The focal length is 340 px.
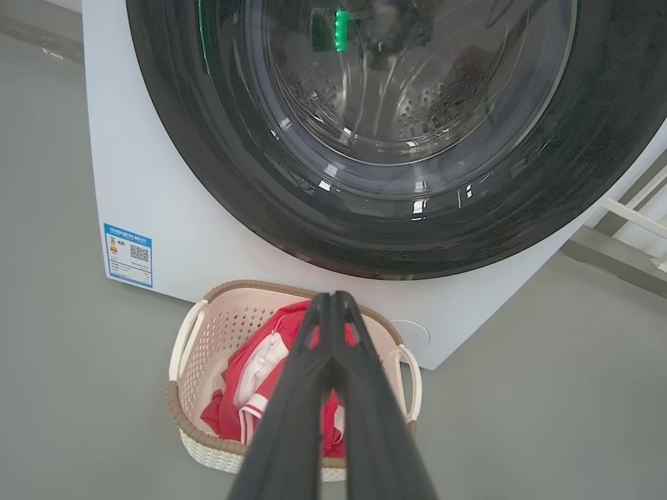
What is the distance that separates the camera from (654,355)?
906 millimetres

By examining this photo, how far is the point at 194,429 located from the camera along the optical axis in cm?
31.5

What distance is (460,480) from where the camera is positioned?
48.6 centimetres

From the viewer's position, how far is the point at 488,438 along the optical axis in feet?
1.807

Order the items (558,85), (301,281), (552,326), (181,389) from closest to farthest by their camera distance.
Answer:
(558,85)
(181,389)
(301,281)
(552,326)

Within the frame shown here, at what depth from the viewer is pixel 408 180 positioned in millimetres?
391

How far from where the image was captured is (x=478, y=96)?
322mm

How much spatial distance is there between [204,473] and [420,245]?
365 millimetres

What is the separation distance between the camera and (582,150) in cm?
29.5

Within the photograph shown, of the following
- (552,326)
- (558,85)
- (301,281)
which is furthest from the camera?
(552,326)

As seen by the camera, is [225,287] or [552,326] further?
[552,326]

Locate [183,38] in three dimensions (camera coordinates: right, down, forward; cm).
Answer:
(-12.6, -17.8, 27.8)

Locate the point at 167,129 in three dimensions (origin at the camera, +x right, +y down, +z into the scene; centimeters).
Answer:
(-16.0, -11.6, 32.5)

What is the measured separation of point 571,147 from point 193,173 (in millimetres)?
369

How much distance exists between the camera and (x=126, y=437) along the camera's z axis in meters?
0.399

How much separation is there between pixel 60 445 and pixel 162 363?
0.138m

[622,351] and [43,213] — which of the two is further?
[622,351]

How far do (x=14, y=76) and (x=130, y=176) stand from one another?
2.080ft

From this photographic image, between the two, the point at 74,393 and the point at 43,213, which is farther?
the point at 43,213

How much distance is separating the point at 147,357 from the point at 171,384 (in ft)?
0.570

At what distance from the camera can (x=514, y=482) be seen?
50.8cm

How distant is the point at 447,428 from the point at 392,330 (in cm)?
20.5

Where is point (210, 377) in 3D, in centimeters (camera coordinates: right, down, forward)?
(-16.9, 17.6, 47.2)
